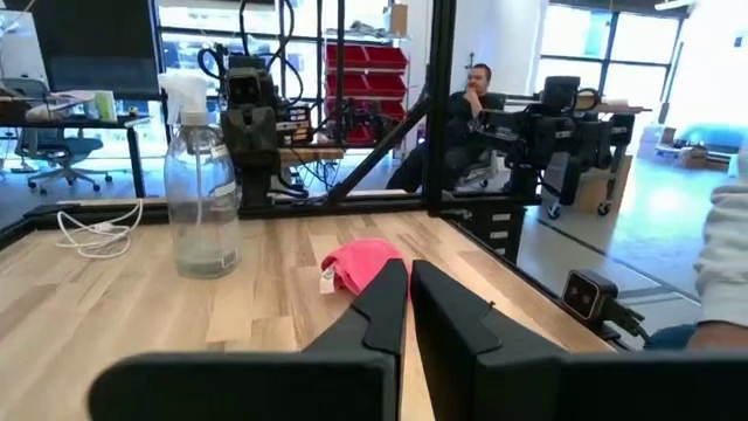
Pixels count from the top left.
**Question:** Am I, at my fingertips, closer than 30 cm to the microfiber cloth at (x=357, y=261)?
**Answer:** no

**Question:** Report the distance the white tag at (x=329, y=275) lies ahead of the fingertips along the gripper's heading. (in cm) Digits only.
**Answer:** 34

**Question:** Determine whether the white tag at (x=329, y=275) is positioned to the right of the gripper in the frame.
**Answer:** no

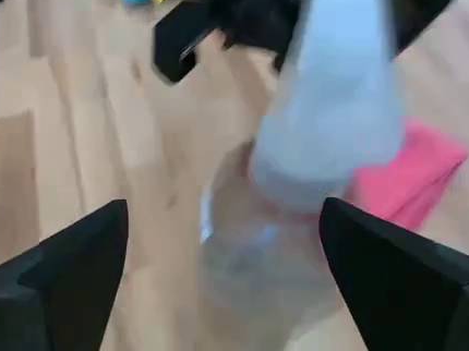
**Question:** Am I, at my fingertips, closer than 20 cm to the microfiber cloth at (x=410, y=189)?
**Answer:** no

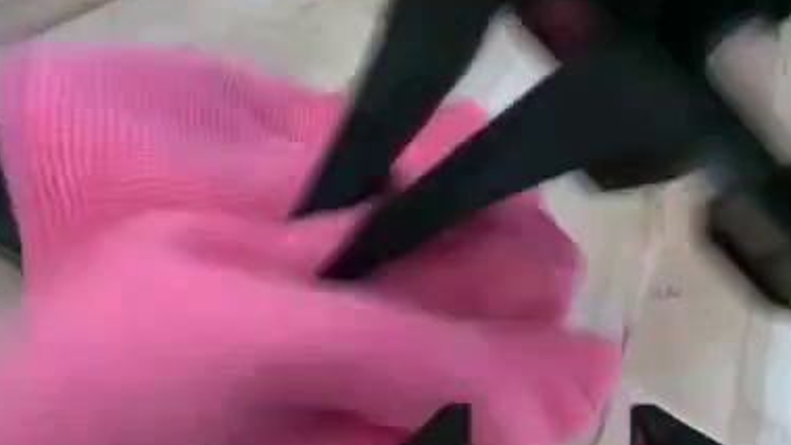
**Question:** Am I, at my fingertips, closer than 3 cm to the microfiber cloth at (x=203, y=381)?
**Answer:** no

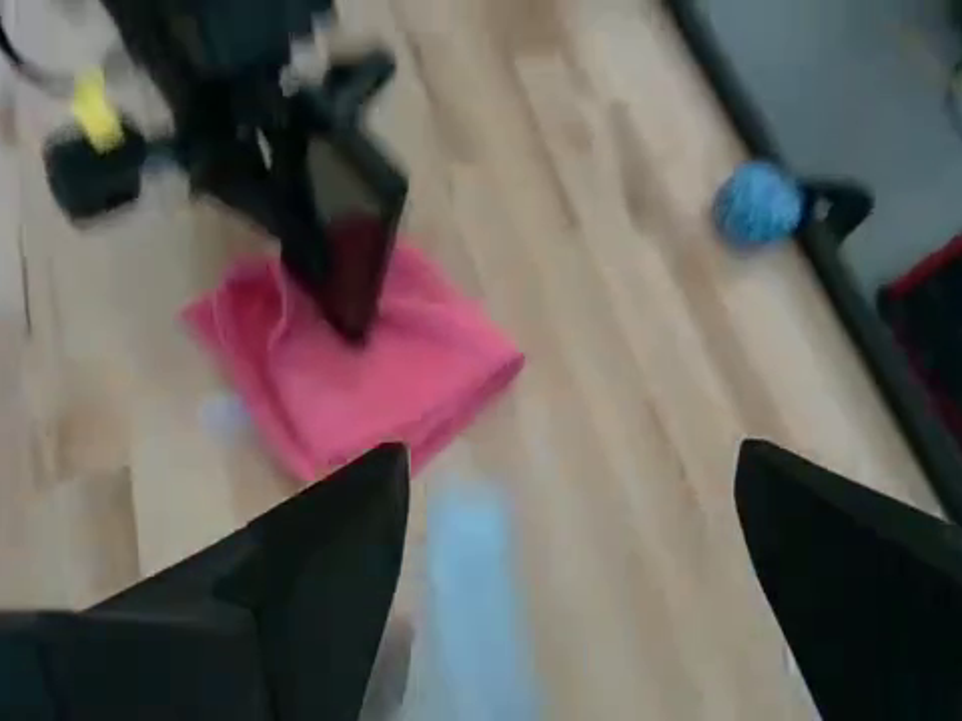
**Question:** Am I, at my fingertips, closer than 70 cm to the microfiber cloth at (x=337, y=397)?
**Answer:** yes

